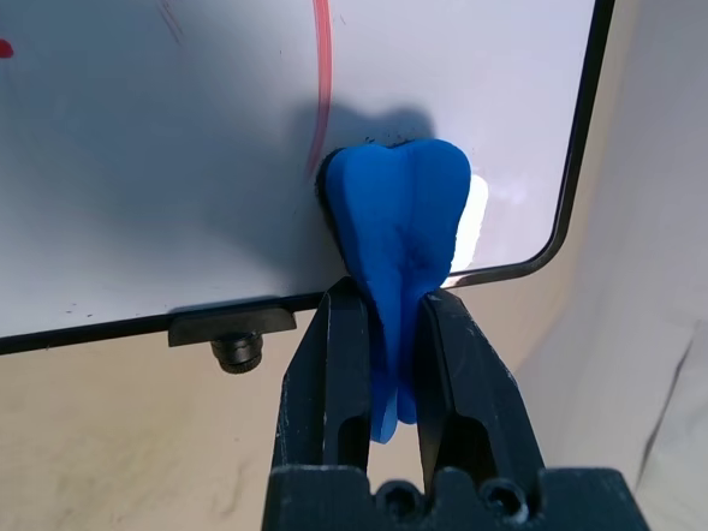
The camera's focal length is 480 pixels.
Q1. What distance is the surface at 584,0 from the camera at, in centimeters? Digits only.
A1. 12.1

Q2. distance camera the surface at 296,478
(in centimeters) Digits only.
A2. 6.3

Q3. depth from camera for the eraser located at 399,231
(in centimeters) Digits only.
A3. 11.1

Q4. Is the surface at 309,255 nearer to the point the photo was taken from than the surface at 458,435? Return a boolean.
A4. False

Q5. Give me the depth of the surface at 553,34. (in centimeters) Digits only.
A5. 12.3

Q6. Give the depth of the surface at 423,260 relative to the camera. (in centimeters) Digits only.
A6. 11.4

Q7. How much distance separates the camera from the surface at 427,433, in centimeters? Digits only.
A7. 9.6

